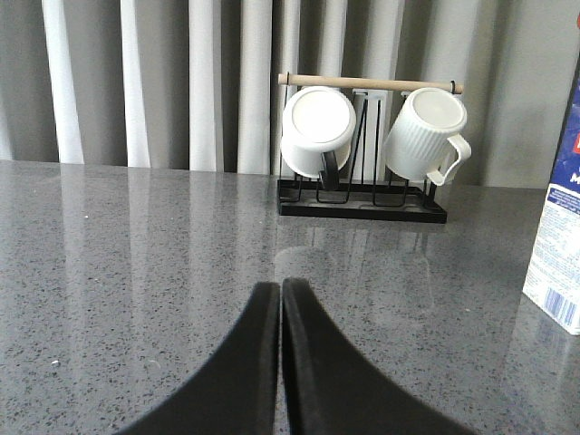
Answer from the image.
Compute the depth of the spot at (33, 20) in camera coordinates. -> I'd estimate 0.727m.
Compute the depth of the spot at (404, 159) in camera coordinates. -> I'd estimate 0.571m.
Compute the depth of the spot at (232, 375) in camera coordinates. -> I'd estimate 0.071m.
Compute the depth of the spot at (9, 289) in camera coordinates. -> I'd estimate 0.364m.
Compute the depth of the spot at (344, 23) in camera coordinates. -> I'd estimate 0.699m.
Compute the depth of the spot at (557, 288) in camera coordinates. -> I'd estimate 0.376m.
